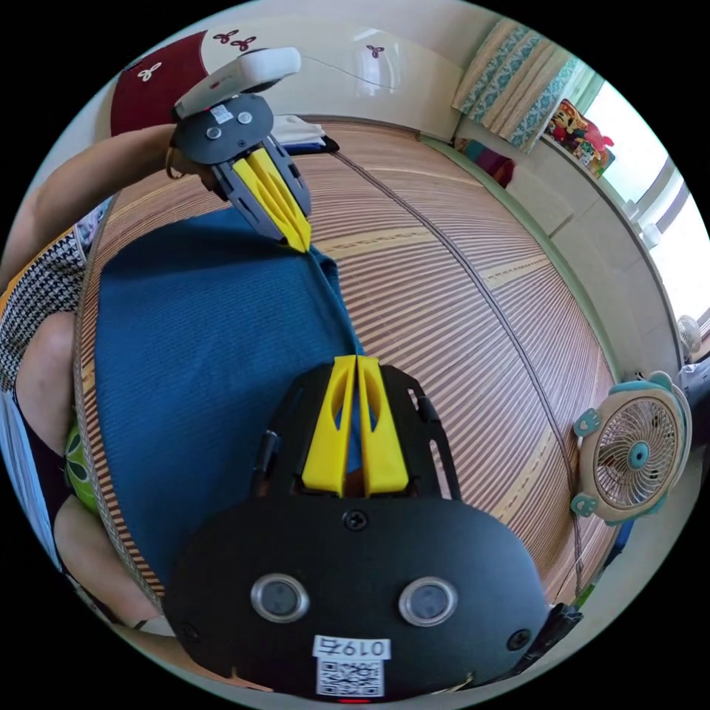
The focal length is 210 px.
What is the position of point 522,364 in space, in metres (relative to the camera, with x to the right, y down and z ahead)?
(0.480, 0.016, 0.486)

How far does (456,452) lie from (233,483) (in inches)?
15.75

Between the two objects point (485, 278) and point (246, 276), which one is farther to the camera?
point (485, 278)

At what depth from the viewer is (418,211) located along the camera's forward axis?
62.4cm

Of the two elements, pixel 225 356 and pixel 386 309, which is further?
pixel 386 309

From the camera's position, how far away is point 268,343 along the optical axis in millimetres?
327

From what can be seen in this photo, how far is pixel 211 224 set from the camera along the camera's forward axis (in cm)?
35.8

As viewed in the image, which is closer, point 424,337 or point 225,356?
point 225,356

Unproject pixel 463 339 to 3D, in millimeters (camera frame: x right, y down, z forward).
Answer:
(253, -49, 453)

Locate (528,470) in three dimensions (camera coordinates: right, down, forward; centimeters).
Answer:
(44.3, 28.4, 37.7)

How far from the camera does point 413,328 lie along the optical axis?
425 millimetres

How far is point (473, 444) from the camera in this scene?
0.369m

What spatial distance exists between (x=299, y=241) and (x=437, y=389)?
404 millimetres

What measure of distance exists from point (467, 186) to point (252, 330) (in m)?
1.582

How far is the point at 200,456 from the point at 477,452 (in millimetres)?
514

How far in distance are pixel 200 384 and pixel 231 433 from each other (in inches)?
3.81

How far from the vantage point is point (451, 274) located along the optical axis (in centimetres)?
52.1

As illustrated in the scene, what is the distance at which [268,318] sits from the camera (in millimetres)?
340

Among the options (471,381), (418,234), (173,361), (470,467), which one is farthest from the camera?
(418,234)

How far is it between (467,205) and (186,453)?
1.365 metres

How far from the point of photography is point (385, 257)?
1.575 feet

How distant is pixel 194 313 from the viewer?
12.25 inches

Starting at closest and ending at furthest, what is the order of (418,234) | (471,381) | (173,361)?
(173,361) → (471,381) → (418,234)
